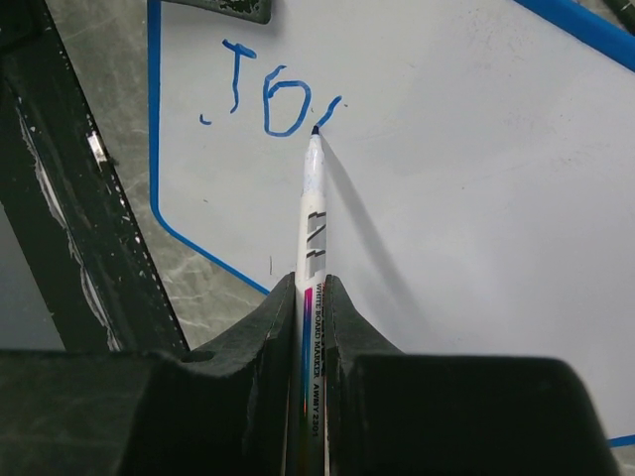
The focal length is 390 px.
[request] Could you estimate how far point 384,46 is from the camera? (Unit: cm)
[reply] 12.5
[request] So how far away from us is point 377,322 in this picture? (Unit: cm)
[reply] 23.2
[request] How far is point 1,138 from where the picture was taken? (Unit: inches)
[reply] 14.6
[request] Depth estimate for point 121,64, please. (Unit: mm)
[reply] 358
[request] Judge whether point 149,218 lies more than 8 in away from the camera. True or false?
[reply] true
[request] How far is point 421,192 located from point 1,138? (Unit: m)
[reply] 0.414
